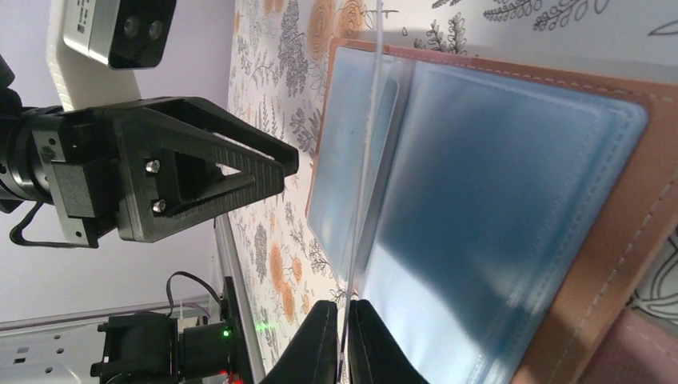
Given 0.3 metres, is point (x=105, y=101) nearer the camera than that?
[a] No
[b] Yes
b

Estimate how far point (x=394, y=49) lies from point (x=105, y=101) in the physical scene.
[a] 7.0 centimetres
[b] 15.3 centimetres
b

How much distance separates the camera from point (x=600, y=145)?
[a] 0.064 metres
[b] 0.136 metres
a

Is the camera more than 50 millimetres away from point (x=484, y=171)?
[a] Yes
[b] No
a

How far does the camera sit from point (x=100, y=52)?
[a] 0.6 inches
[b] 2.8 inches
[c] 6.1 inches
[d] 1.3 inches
c

